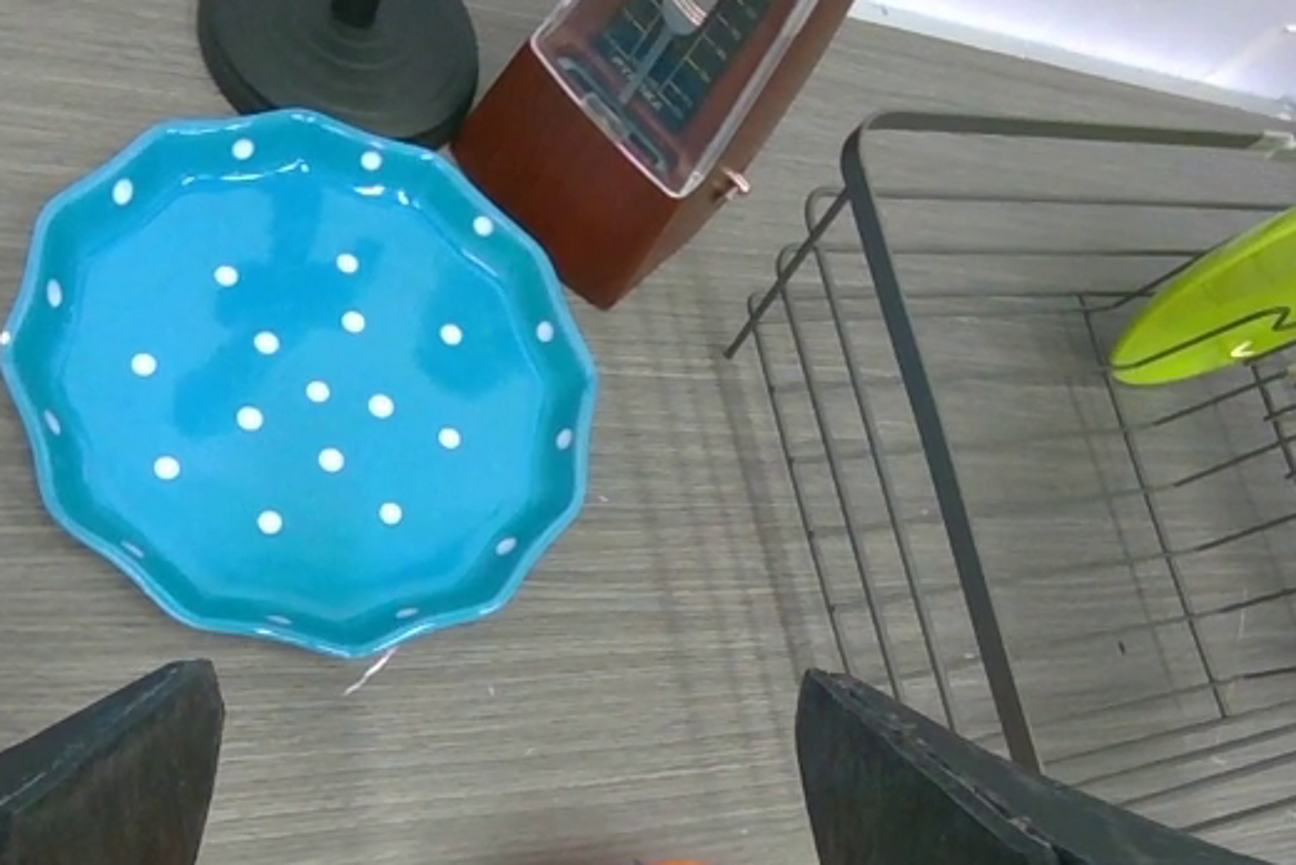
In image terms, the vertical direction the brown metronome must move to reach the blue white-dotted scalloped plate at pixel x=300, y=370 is down.
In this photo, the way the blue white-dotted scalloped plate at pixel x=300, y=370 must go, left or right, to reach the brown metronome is right.
